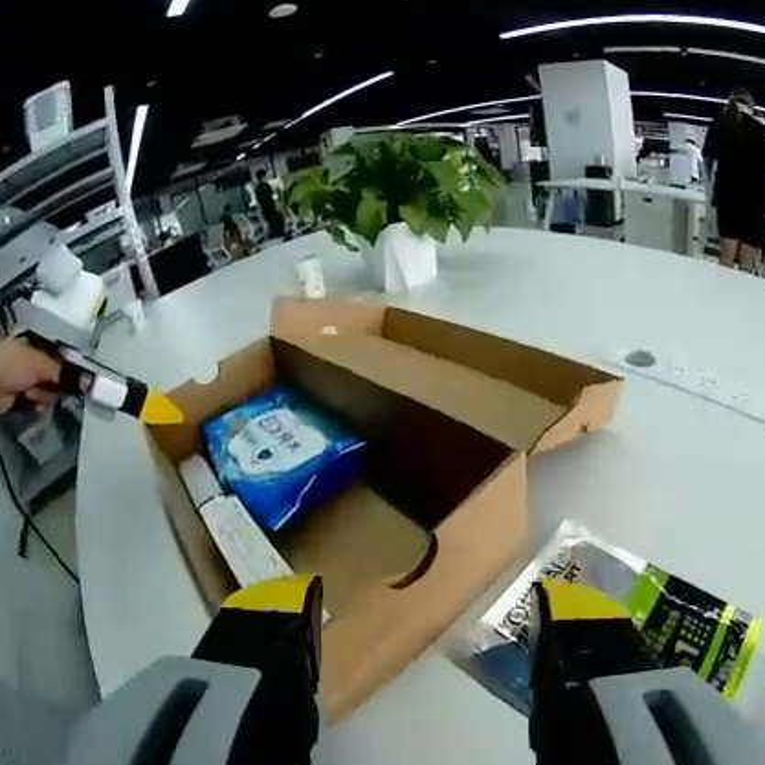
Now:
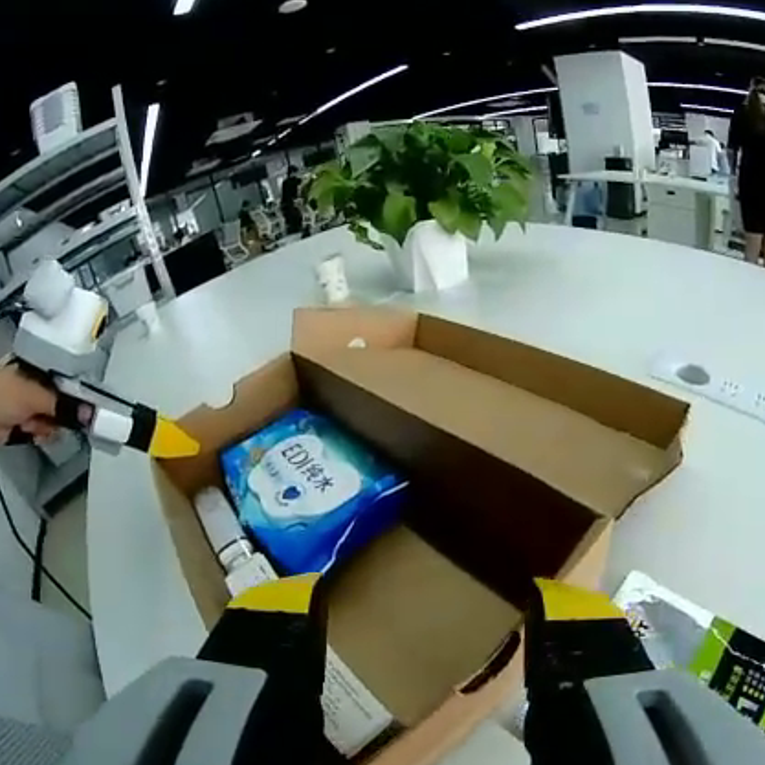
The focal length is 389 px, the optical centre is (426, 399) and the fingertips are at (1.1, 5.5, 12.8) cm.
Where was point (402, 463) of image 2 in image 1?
[362, 428]
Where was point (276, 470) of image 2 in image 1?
[253, 438]
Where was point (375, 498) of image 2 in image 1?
[335, 455]
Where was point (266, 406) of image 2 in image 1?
[247, 383]
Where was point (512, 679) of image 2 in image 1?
[447, 598]
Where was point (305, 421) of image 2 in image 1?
[281, 397]
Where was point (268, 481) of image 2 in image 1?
[246, 446]
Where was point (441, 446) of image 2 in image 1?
[397, 412]
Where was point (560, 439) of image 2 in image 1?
[506, 408]
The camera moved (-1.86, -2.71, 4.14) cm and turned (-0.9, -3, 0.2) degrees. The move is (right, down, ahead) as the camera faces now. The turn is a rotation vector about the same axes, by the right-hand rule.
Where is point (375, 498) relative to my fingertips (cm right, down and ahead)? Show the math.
Match in image 1: (335, 455)
Lens distortion: small
Corrected for the turn = (335, 455) rotated by (0.9, 3, -0.2) degrees = (357, 448)
Shift in y = 448 - 498 = -50 px
Pixels from centre = 448 - 399 = 49 px
Depth = (focal length · move down - pixels from centre · move ahead) / shift = (389 · (-2.71) - 49 · 4.14) / (-50) = (-1054.19 - 202.86) / (-50) = -1257.05 / (-50) = 25.1 cm
Right of the camera ≈ -3.4 cm
Down from the camera ≈ 6.6 cm
From the fingertips = (right, down, depth) - fingertips = (-3.4, 6.6, 25.1) - (1.1, 5.5, 12.8) = (-4.5, 1.1, 12.3) cm
Between the fingers? no
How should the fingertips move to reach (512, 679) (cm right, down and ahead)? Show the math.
Match in image 1: (447, 598)
Lens distortion: too large to triangulate
Depth by eye ≈ 13.8 cm
Right of the camera ≈ 3.9 cm
Down from the camera ≈ 12.6 cm
From the fingertips = (right, down, depth) - fingertips = (3.9, 12.6, 13.8) - (1.1, 5.5, 12.8) = (2.8, 7.1, 1.0) cm
Between the fingers? no
